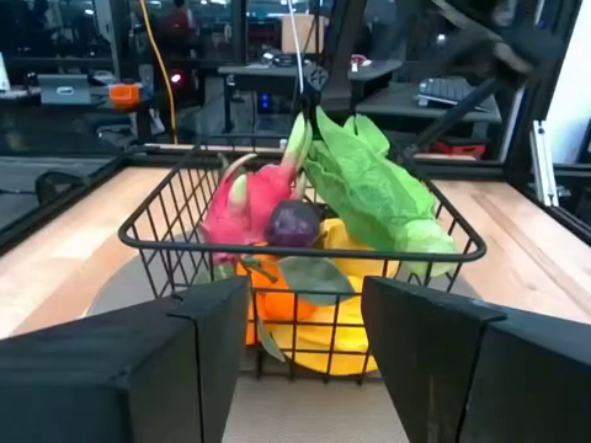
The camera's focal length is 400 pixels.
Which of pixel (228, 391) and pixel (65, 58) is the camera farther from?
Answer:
Pixel (65, 58) lies farther out.
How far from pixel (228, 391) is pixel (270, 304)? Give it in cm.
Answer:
Just about 19.3 cm.
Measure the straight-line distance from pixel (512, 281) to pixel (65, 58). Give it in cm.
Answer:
I'd say 318.4 cm.
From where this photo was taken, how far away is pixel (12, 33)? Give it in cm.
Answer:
264.9 cm or so.
